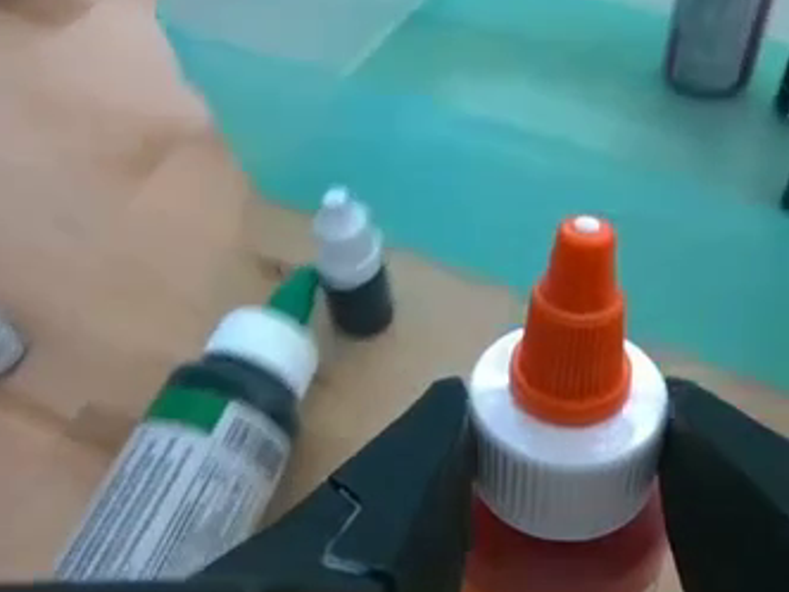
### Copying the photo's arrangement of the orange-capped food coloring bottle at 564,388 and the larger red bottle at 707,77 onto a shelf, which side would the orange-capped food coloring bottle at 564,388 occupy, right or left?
left

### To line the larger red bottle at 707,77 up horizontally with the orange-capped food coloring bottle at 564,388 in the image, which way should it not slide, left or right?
right

